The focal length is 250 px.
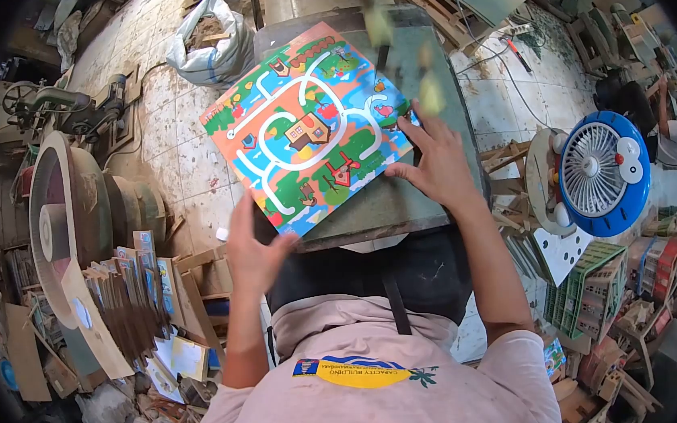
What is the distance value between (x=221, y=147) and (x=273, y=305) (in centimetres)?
34.3

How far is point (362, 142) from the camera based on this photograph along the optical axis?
37.8 centimetres

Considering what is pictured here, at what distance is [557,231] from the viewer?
39.5 centimetres

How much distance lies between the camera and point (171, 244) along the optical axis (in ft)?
3.617

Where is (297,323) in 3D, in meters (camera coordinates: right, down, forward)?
(-0.081, 0.217, 0.443)

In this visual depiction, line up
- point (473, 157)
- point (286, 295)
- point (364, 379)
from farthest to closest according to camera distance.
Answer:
point (286, 295) > point (473, 157) > point (364, 379)

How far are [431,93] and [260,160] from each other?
278mm

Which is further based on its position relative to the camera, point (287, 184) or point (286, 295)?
point (286, 295)

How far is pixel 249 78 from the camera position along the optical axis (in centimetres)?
38.7

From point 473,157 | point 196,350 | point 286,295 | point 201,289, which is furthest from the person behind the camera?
point 201,289

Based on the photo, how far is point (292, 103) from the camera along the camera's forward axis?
384mm

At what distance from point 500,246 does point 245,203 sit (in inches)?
15.24

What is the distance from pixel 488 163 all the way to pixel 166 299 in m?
1.122

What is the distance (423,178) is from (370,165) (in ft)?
0.276

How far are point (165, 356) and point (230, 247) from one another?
2.268 feet

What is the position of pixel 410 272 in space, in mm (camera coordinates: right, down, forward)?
(135, 114, 443)

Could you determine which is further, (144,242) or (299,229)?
(144,242)

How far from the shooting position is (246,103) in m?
0.390

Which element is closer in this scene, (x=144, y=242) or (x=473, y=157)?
(x=473, y=157)

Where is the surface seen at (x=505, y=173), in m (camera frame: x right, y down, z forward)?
(0.770, -0.187, 0.953)

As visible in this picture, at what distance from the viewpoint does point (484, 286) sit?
320 millimetres

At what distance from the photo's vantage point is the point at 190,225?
1123mm

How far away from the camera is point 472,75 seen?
1.001m
